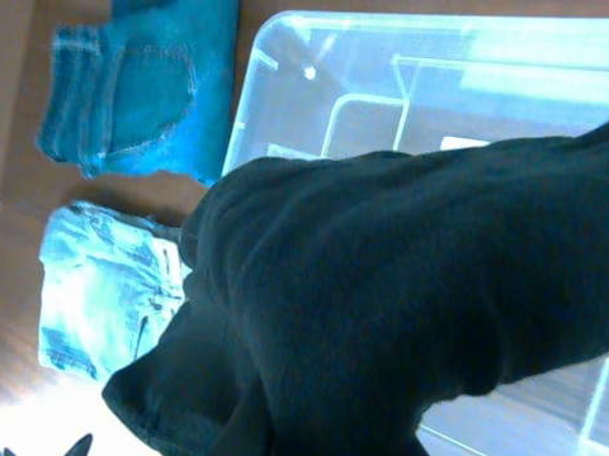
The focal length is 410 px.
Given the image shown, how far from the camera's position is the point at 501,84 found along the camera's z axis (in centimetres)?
35.5

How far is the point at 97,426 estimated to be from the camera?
0.566 metres

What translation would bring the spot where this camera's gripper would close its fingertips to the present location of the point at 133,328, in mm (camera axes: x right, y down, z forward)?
(-210, 91, 412)

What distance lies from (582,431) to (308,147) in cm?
33.6

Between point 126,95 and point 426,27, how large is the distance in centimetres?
40.6

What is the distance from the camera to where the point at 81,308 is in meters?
0.558

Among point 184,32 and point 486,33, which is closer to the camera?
point 486,33

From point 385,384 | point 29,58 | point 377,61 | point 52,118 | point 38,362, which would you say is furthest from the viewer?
point 29,58

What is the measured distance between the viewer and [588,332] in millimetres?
97

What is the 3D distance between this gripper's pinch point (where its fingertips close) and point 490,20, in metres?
0.253

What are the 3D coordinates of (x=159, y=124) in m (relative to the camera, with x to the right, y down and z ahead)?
(-0.176, -0.125, 0.492)

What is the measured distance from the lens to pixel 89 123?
1.755 feet

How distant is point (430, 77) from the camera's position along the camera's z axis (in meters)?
0.361

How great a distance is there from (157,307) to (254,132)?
0.855 feet

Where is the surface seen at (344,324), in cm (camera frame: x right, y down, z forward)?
(0.8, 1.9, 8.2)

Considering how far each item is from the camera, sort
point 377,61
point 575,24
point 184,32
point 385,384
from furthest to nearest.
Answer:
point 184,32, point 377,61, point 575,24, point 385,384

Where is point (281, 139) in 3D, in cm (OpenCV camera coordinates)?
(-2.2, -8.1, 38.0)

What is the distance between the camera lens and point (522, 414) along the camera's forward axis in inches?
13.54

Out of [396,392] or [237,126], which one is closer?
[396,392]

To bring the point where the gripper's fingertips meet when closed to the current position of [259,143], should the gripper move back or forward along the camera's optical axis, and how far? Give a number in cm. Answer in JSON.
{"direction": "forward", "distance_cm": 26.1}

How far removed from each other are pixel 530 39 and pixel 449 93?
127mm

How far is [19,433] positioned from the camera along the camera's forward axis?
642mm

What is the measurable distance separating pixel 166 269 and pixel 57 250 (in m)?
0.209

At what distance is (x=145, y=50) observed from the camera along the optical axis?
523mm

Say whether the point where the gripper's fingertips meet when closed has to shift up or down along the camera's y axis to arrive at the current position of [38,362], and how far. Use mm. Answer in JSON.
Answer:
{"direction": "down", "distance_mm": 177}

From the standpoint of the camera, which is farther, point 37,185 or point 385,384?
point 37,185

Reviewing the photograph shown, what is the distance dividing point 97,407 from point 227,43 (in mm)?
514
